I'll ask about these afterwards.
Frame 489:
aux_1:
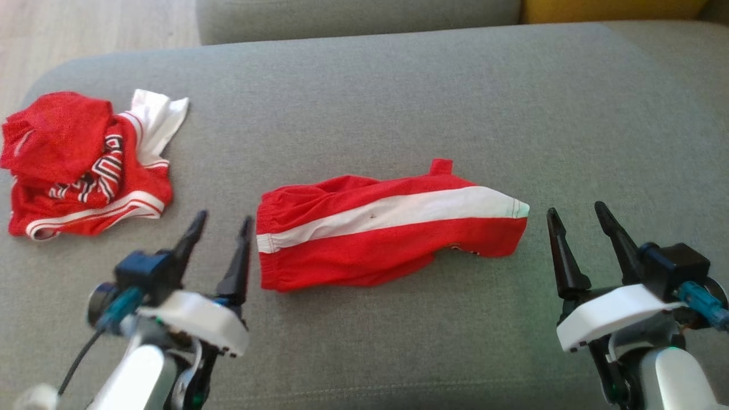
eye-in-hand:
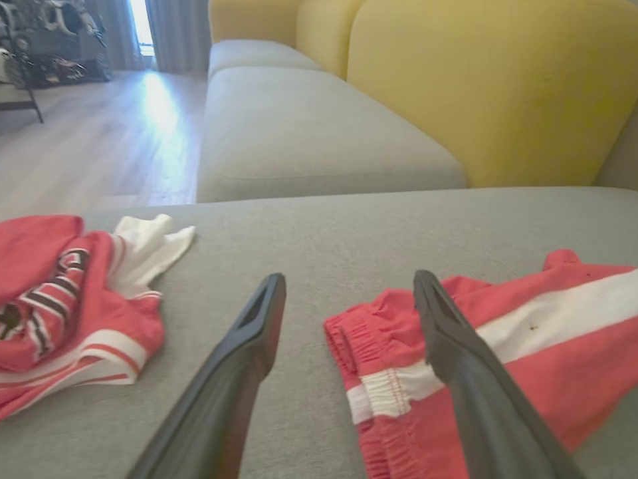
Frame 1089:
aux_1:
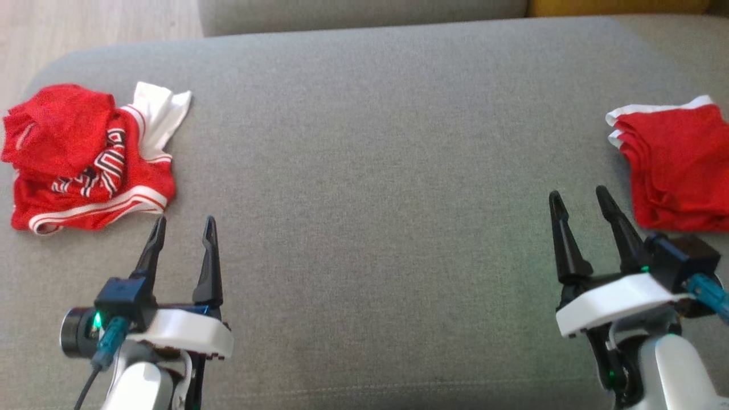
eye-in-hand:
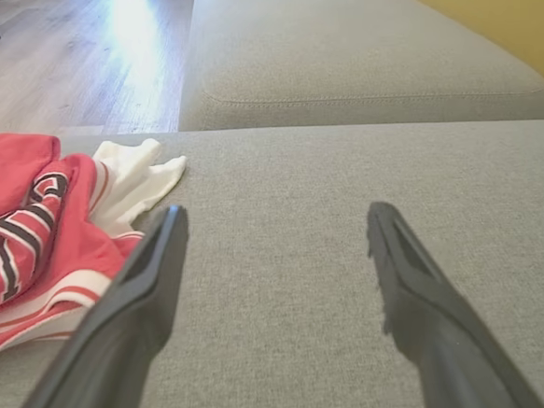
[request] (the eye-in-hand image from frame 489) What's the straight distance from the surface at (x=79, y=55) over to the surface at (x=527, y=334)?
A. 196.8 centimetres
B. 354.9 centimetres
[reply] B. 354.9 centimetres
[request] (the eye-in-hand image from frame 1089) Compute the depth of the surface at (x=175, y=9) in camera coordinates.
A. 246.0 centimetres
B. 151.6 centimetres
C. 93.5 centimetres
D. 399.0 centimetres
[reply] A. 246.0 centimetres
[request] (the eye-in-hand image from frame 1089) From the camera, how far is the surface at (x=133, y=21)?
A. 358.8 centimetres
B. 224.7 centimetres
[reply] B. 224.7 centimetres
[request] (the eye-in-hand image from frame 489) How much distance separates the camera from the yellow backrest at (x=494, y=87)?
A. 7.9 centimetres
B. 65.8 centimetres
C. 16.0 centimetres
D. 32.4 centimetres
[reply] B. 65.8 centimetres
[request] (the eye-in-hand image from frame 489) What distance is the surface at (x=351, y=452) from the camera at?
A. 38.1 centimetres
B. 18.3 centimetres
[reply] B. 18.3 centimetres
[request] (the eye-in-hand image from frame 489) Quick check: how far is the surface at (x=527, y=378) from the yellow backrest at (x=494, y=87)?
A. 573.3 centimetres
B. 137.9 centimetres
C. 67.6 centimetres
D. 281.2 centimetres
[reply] C. 67.6 centimetres
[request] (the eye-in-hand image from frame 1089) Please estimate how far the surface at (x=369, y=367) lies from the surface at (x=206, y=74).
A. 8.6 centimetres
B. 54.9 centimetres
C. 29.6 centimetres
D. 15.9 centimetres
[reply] B. 54.9 centimetres
